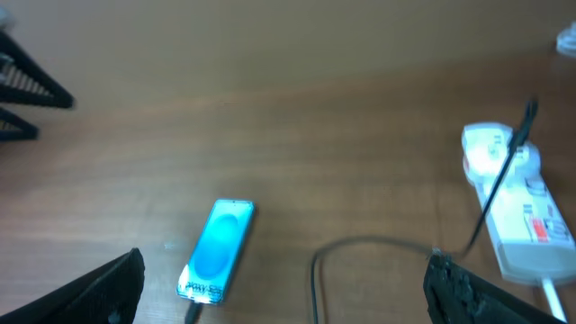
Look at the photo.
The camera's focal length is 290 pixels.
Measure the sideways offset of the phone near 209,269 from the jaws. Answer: 100 millimeters left
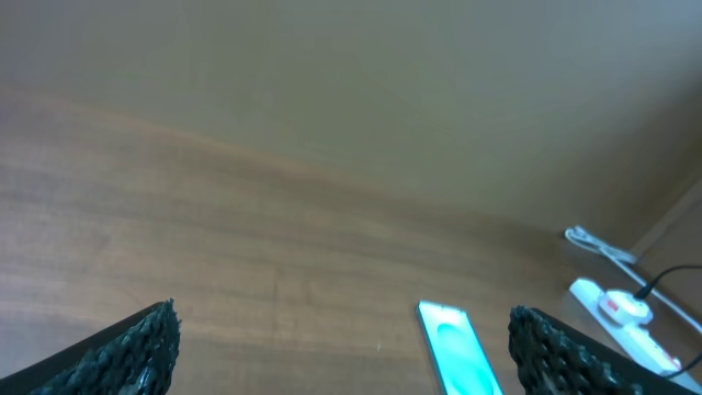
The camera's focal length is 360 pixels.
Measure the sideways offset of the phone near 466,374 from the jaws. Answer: 117 millimeters right
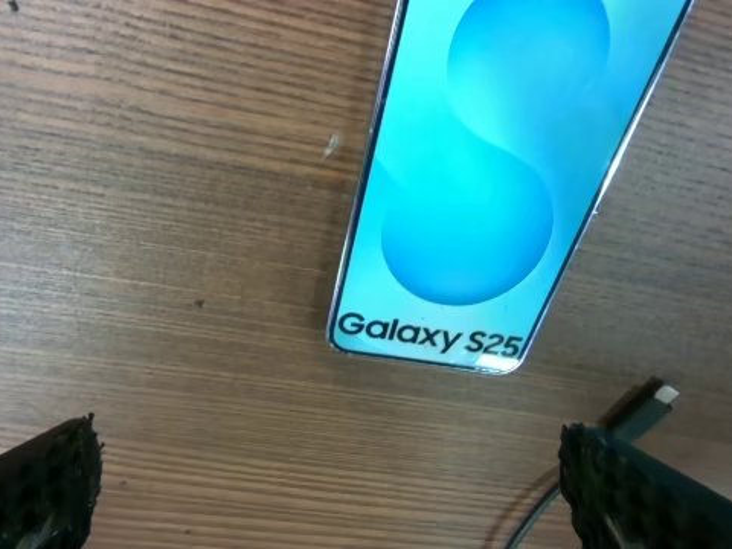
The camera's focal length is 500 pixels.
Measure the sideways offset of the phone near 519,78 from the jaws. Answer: 47 millimeters right
